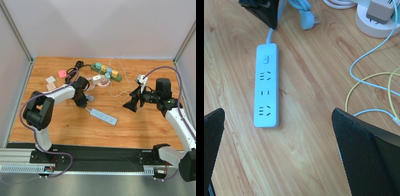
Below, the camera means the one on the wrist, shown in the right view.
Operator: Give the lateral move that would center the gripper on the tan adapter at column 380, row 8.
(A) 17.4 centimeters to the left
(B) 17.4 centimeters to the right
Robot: (B)
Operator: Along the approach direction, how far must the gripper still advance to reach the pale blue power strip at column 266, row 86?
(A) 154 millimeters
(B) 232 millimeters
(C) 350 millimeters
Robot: (A)
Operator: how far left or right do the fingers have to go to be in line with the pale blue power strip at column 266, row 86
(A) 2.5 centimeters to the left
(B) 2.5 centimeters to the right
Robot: (A)
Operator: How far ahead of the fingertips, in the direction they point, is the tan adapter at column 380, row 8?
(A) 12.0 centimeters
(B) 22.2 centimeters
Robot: (B)
